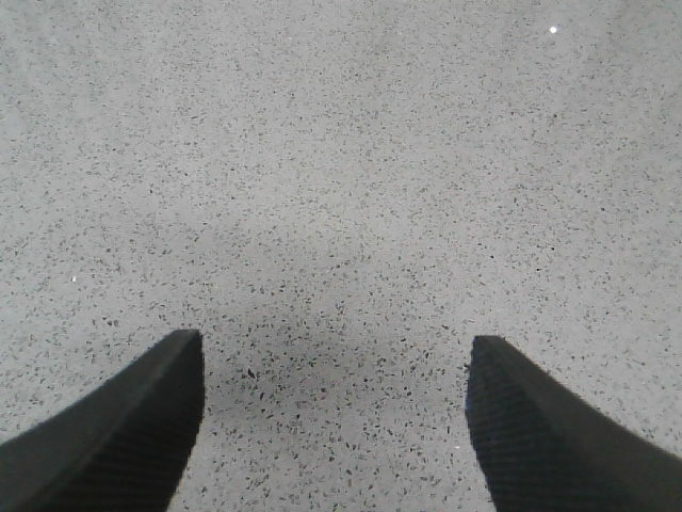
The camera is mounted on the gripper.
Prompt: How far from the camera would you say pixel x=125, y=80 is? Give it in inches. Roughly is fine.
Response: Pixel x=125, y=80 sits about 16 inches away.

Prompt: How far from the camera would you say pixel x=638, y=338 is? Give it in inches. Roughly is fine.
Response: Pixel x=638, y=338 sits about 12 inches away.

Prompt: How far from the camera would you say pixel x=182, y=303 is? Give it in inches. Roughly is fine.
Response: Pixel x=182, y=303 sits about 12 inches away.

Prompt: How far from the camera would you say pixel x=213, y=45 is? Give it in inches. Roughly is fine.
Response: Pixel x=213, y=45 sits about 17 inches away.

Prompt: How far from the camera would you say pixel x=599, y=310 is? Give it in inches. Roughly is fine.
Response: Pixel x=599, y=310 sits about 13 inches away.

Prompt: How far from the camera would you say pixel x=490, y=440 is? Give it in inches. Roughly is fine.
Response: Pixel x=490, y=440 sits about 4 inches away.

Prompt: How far away does pixel x=639, y=226 sit from the point where this was shot? Give it in inches. Roughly is fine.
Response: 14 inches or so.

Prompt: How far apart are pixel x=125, y=80 and pixel x=213, y=45 in real space, point to point? Give it in inches. Roughly is fine.
Response: Roughly 3 inches.

